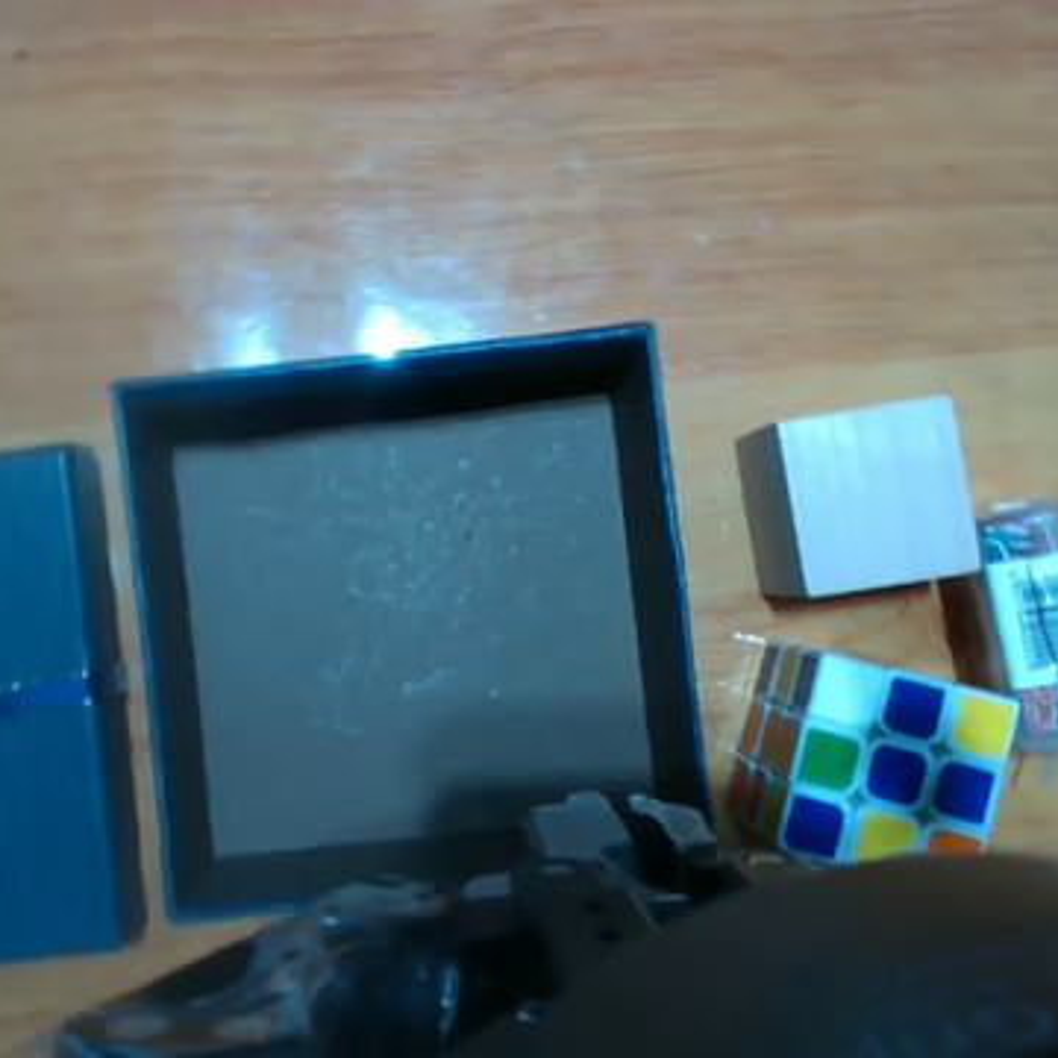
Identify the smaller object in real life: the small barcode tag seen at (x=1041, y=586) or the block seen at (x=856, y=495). The small barcode tag.
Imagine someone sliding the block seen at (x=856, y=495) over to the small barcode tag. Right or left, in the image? Right.
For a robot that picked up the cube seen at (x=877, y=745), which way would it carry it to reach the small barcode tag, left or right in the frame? Right.
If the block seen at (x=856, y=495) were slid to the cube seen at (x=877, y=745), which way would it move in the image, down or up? Down.
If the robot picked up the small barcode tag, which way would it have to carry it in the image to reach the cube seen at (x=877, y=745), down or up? Down.
